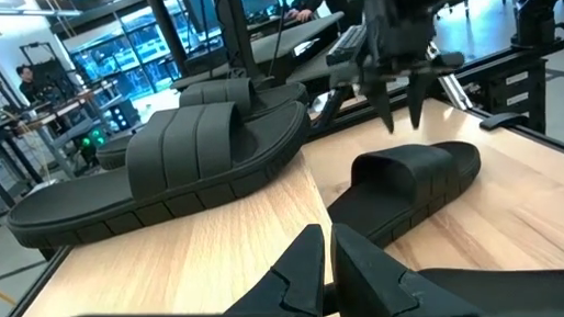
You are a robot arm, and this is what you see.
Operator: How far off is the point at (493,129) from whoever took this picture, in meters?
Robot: 0.52 m
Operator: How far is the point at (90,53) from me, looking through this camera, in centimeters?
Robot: 461 cm
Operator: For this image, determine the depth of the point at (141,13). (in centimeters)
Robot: 468 cm
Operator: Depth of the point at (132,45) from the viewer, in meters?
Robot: 4.69 m
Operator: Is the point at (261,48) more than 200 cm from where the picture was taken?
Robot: no
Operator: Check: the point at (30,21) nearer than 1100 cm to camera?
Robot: yes
